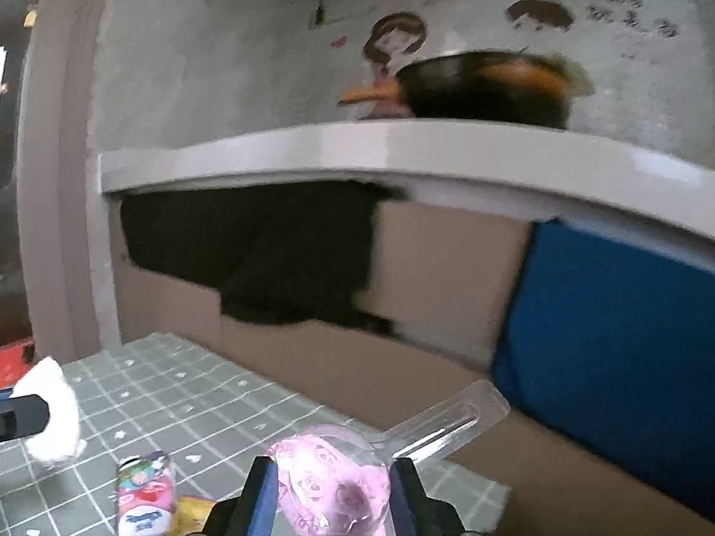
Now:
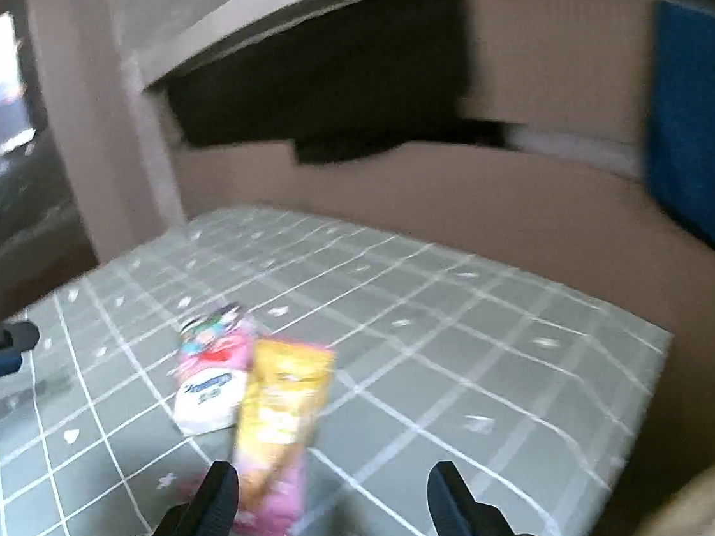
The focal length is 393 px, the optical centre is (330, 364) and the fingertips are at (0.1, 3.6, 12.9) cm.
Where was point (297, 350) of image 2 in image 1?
[206, 506]
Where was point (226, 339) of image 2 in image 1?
[155, 483]
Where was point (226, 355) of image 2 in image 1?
[155, 497]
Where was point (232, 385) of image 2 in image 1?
[160, 521]
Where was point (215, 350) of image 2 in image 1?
[147, 491]
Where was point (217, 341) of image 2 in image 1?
[149, 483]
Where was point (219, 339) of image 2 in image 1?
[150, 482]
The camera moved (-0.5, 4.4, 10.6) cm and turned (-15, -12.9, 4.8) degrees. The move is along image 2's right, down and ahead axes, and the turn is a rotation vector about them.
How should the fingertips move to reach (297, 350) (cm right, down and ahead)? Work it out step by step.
Match in image 1: (206, 506)
Lens distortion: too large to triangulate
Depth by eye ≈ 21.2 cm
Right of the camera = (x - centre x) × depth / focal length = (297 - 330) × 21.2 / 393 = -1.8 cm
Down from the camera = (y - centre y) × depth / focal length = (350 - 364) × 21.2 / 393 = -0.8 cm
Offset = (right, down, depth) - fingertips = (-1.8, -0.8, 21.2) - (0.1, 3.6, 12.9) = (-1.9, -4.4, 8.3) cm
Would the fingertips close on that exact spot? no
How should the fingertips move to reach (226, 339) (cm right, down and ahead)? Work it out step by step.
Match in image 1: (155, 483)
Lens distortion: too large to triangulate
Depth by eye ≈ 25.6 cm
Right of the camera ≈ -7.0 cm
Down from the camera ≈ -1.7 cm
Offset = (right, down, depth) - fingertips = (-7.0, -1.7, 25.6) - (0.1, 3.6, 12.9) = (-7.1, -5.3, 12.7) cm
Would the fingertips close on that exact spot? no
